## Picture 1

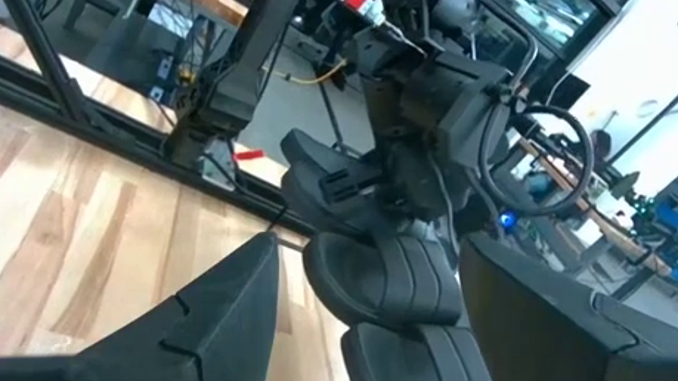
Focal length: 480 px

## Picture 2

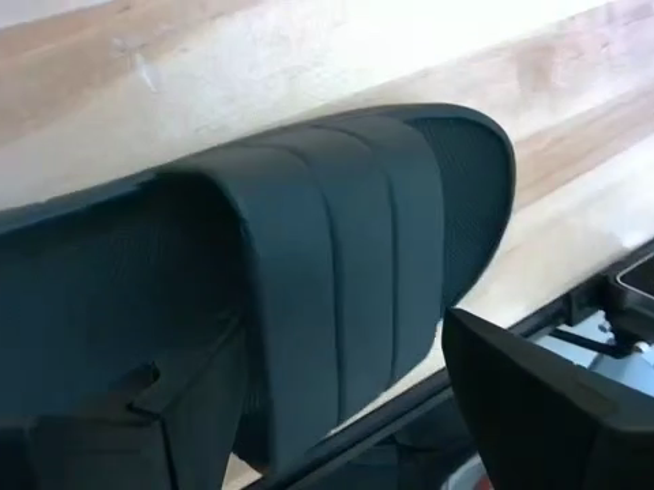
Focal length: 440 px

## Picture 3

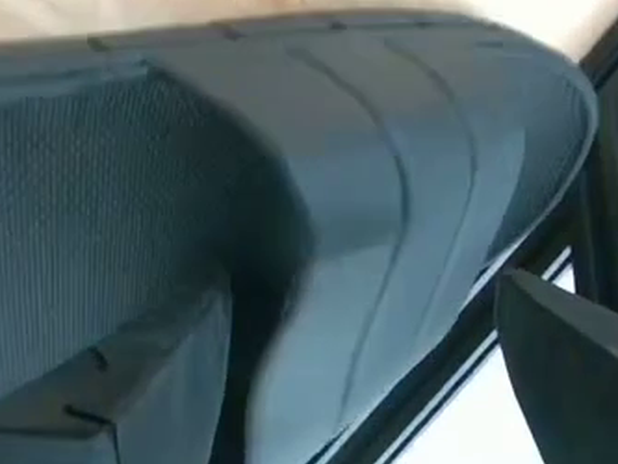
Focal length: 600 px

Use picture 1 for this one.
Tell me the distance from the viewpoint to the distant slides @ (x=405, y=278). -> about 16.0 inches
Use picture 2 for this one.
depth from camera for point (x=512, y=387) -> about 3.0 inches
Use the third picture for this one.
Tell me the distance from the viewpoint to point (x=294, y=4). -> about 5.8 inches
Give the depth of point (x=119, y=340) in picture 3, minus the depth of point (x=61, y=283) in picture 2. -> -1.5 inches
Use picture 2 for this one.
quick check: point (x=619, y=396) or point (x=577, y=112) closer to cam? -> point (x=619, y=396)
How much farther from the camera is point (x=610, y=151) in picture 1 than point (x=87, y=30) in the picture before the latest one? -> 156.6 inches
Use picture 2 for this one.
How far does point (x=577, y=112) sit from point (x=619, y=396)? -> about 7.9 inches
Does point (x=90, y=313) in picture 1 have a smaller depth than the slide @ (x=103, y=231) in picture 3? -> no
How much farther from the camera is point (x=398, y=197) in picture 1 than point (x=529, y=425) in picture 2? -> 14.7 inches
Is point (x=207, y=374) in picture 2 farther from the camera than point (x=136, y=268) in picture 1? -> no
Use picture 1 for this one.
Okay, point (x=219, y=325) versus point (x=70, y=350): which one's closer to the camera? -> point (x=219, y=325)
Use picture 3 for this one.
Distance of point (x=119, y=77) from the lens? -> about 4.5 inches
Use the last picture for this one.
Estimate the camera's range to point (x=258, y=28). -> about 5.3 inches
